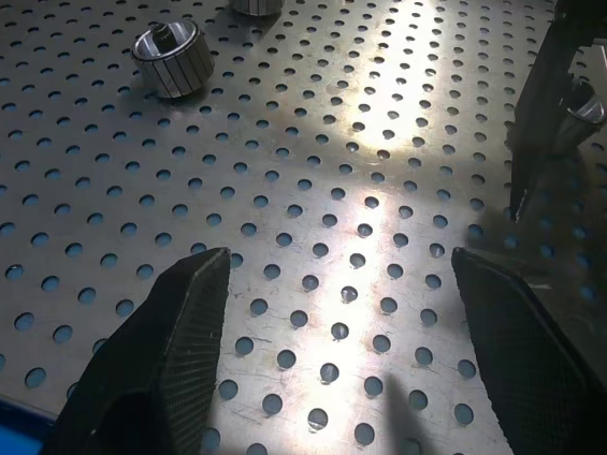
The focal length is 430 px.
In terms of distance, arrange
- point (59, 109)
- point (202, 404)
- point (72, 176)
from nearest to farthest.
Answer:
point (202, 404) < point (72, 176) < point (59, 109)

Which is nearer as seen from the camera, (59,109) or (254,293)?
(254,293)

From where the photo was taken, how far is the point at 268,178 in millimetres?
184

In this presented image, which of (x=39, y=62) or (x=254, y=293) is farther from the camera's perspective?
(x=39, y=62)

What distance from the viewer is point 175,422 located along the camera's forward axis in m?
0.064

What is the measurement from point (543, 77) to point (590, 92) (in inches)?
2.39

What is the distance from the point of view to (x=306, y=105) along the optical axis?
0.212 meters

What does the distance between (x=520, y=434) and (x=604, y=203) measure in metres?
0.159

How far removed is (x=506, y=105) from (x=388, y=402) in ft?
0.568

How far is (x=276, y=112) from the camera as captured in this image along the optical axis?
0.207 m

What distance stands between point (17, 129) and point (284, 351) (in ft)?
0.531

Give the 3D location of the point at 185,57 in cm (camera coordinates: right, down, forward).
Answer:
(-5.4, -7.8, 19.0)

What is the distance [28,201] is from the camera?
6.68 inches

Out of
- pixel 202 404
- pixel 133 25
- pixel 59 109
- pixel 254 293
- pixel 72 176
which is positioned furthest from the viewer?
pixel 133 25

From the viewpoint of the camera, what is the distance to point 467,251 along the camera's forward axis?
0.101 meters

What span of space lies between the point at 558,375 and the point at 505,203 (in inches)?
5.32

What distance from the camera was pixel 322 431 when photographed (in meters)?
0.127

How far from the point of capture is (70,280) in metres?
0.149

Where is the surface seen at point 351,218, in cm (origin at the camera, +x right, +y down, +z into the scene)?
(2.0, -0.4, 17.4)

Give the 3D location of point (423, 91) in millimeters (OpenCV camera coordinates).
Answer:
(65, -73, 226)

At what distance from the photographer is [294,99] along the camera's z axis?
0.214 metres

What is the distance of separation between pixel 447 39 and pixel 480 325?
0.221 metres

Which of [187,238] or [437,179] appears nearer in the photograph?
[187,238]
